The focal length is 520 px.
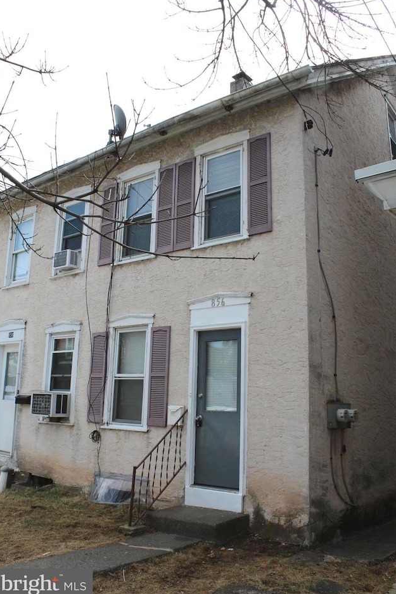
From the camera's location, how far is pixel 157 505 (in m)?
7.21

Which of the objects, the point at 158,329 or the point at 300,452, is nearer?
the point at 300,452

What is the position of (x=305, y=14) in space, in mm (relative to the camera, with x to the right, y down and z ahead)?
(1065, -2804, 5212)

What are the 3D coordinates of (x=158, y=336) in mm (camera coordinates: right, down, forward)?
(-584, 593, 7784)

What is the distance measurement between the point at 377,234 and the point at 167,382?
4.24 meters

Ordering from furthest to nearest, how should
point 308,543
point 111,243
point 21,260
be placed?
point 21,260 → point 111,243 → point 308,543

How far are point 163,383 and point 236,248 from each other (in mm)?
2210

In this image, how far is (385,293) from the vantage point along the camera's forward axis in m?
8.54

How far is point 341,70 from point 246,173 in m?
1.96

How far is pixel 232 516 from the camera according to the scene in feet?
20.3

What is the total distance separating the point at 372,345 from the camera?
25.7 feet

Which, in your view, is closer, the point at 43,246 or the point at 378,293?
the point at 378,293

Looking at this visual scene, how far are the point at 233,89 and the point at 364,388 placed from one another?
5.34m

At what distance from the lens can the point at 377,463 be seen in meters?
7.53

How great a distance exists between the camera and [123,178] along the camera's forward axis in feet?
29.7

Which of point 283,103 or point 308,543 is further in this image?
point 283,103

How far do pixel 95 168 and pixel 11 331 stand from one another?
3.68 meters

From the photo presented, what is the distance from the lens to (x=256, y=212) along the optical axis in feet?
23.3

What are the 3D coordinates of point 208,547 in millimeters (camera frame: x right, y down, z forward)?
(109, 2692, 5639)

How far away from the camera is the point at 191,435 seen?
7.14 meters

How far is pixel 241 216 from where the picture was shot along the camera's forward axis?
7361 millimetres

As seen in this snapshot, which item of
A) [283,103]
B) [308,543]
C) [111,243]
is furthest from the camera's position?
[111,243]

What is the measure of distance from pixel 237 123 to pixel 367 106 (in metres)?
2.91
